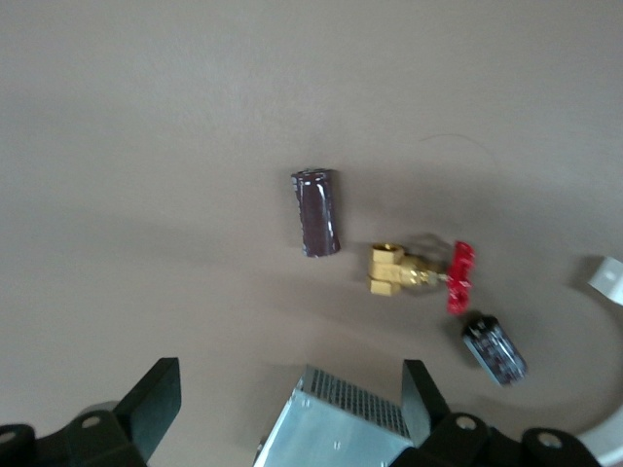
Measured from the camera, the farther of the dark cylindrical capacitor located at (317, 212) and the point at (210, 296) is the point at (210, 296).
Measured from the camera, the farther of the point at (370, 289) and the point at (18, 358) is the point at (18, 358).
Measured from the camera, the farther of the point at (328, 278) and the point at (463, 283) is the point at (328, 278).
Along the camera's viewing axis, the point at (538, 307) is 296 millimetres out.
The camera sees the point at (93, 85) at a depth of 285 millimetres.
